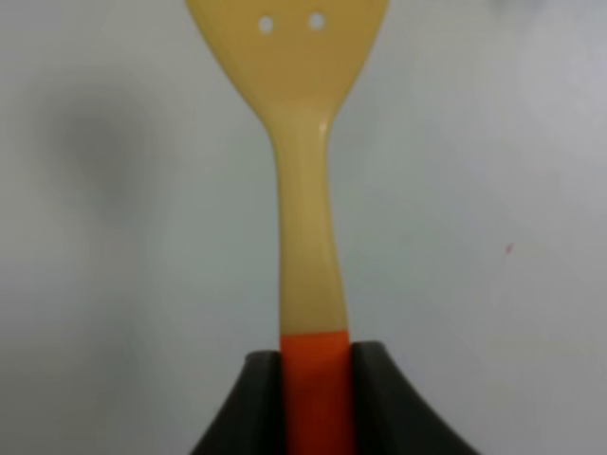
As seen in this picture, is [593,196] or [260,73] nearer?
[260,73]

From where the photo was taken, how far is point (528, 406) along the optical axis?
0.787ft

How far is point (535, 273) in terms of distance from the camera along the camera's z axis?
23.9 centimetres

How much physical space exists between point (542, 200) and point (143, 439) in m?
0.19

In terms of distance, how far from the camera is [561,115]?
237mm

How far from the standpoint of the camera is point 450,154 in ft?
0.78

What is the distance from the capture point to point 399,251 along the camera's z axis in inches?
9.36

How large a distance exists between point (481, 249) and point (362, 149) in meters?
0.06

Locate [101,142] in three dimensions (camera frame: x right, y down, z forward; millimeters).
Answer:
(-83, -35, 232)

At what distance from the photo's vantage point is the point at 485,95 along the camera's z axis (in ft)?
0.78

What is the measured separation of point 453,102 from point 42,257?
0.18m

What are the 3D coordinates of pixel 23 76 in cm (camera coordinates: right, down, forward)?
(-11.3, -6.1, 23.0)

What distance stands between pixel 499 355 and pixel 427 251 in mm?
52

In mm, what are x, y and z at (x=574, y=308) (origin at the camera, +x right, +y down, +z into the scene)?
(109, 32, 239)

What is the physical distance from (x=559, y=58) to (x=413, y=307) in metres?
0.12

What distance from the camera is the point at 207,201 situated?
23.4 cm

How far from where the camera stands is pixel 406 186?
0.24 m

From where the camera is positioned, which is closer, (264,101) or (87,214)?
(264,101)

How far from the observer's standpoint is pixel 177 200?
0.767ft

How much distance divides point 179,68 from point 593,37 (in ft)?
0.55

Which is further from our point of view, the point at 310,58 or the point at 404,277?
the point at 404,277
